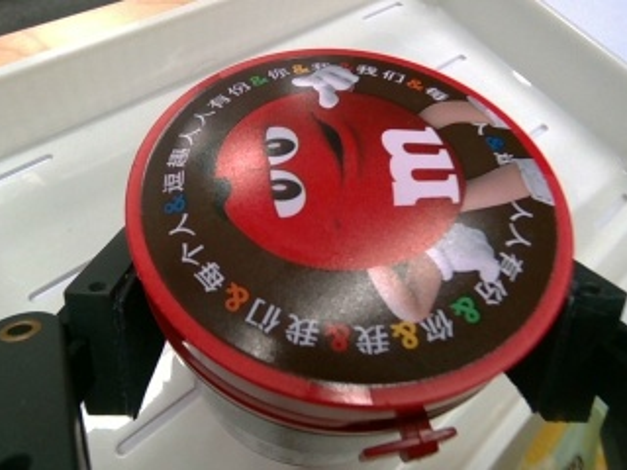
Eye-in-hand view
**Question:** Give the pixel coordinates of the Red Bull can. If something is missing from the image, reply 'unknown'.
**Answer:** unknown

**Question:** Compute the depth of the round can at (x=349, y=235) in camera coordinates. A rough figure will do. If something is missing from the image, reply 'unknown'.
**Answer:** about 6 centimeters

**Question:** For the log: distance between pixel (x=559, y=61) and pixel (x=106, y=335)? A rough figure will do.
**Answer:** about 28 centimeters

